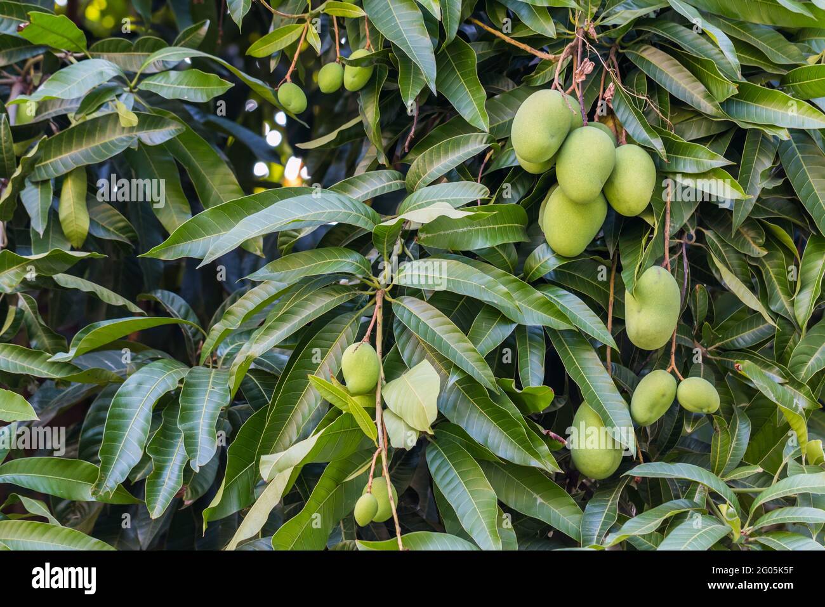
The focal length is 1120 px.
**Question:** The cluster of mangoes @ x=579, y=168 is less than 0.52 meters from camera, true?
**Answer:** no

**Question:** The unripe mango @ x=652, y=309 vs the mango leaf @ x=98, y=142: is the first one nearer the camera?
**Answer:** yes

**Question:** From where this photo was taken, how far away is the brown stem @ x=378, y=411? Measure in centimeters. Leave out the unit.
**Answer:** 119.9

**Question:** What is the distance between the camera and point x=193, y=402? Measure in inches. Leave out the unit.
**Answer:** 51.2

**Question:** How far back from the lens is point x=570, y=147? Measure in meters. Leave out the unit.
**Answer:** 1.220

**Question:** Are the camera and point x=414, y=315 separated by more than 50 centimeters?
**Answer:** yes

